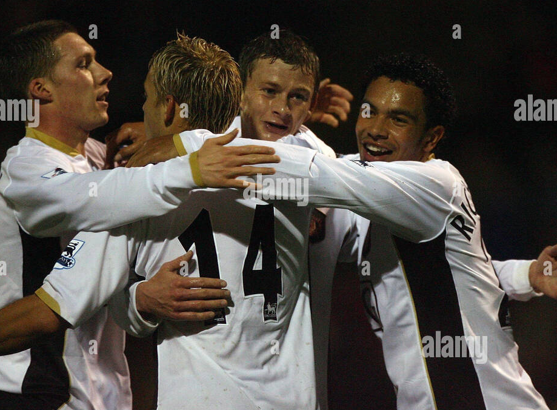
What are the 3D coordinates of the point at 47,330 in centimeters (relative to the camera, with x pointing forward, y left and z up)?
(450, 74, -40)

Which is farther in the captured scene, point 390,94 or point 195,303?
point 390,94

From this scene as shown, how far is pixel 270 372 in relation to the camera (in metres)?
4.48

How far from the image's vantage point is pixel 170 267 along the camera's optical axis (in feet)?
14.3

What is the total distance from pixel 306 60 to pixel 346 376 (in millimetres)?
2349

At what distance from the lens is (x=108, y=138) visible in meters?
6.27

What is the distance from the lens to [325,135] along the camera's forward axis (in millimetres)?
8098

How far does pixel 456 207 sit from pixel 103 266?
1.36m

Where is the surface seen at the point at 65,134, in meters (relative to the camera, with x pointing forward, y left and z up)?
(5.63, 0.86, 0.28)

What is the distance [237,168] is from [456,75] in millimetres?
3947

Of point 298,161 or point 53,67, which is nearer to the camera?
point 298,161

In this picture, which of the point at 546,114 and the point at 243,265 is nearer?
the point at 243,265

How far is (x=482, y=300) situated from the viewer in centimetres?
519

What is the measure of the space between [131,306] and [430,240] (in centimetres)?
114

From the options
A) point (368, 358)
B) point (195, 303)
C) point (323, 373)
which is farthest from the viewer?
point (368, 358)

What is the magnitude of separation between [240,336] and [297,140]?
1.40 metres

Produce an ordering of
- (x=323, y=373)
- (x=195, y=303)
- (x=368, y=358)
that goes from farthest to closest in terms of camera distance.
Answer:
(x=368, y=358) > (x=323, y=373) > (x=195, y=303)

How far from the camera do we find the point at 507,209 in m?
7.74

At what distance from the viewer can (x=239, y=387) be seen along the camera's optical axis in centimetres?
437

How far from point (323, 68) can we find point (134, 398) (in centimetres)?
208

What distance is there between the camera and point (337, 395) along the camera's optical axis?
746 centimetres

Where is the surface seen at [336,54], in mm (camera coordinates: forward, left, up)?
(7732, -321, 830)

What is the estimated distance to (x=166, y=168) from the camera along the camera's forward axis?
13.9 ft
